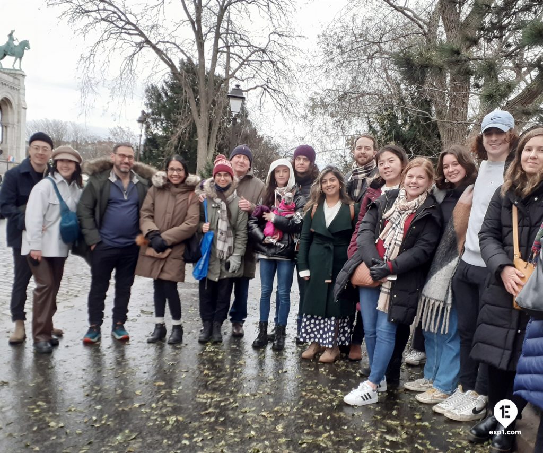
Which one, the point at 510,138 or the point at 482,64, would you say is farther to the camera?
the point at 482,64

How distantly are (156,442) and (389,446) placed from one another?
5.20 ft

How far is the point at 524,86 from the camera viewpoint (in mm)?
6914

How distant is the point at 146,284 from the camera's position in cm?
877

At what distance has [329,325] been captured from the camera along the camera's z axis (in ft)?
15.7

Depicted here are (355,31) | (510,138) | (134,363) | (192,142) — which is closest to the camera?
(510,138)

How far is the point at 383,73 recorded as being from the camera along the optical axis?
13.1m

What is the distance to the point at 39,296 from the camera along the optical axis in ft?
15.8

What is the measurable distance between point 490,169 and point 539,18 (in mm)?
2291

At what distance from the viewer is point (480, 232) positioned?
3348mm

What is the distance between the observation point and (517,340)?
118 inches

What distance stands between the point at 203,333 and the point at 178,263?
865 mm

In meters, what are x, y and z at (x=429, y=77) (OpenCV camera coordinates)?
(2.04, -1.92, 6.00)

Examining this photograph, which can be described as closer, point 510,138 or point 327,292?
point 510,138

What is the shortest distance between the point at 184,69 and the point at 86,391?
2068 cm

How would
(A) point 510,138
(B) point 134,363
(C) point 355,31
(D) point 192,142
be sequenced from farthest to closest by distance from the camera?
(D) point 192,142 → (C) point 355,31 → (B) point 134,363 → (A) point 510,138

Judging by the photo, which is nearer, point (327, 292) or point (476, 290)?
point (476, 290)

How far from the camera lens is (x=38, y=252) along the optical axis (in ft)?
15.5

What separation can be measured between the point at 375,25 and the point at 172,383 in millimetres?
12840

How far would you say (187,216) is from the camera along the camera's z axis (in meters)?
5.26

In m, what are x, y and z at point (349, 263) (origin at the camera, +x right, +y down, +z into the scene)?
(0.70, 0.33, 4.21)

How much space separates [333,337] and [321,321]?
8.1 inches

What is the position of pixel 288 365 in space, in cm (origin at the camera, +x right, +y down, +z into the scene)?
(17, 141, 472)
